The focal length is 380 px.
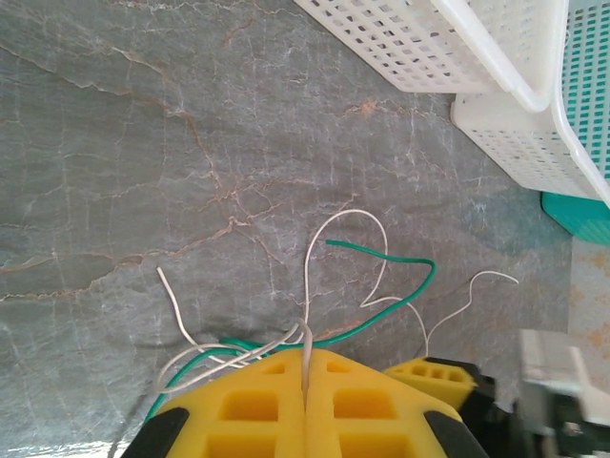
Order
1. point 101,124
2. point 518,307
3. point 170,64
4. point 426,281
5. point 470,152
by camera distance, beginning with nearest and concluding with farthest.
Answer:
1. point 101,124
2. point 170,64
3. point 426,281
4. point 470,152
5. point 518,307

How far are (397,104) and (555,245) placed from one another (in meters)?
0.431

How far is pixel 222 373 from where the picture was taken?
0.213m

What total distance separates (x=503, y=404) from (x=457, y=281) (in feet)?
0.640

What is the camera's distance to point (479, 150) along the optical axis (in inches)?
16.42

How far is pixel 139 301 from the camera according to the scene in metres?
0.184

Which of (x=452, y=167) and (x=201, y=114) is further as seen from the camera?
(x=452, y=167)

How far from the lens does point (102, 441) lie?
17.2 centimetres

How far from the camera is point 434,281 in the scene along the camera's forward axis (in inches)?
14.01

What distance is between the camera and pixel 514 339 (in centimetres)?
47.7

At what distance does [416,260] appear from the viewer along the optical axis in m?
0.337

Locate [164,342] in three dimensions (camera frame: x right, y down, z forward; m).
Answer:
(-0.070, 0.057, 0.192)

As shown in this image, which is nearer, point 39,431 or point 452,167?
point 39,431

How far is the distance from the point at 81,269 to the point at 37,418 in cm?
6.4

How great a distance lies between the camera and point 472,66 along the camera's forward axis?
0.757 ft

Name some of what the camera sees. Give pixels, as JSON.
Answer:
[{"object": "white cable", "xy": [307, 338]}, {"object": "green cable", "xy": [405, 299]}]

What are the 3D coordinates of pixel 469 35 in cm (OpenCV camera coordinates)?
(8.5, -9.7, 18.6)

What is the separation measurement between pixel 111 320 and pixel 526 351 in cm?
20.8
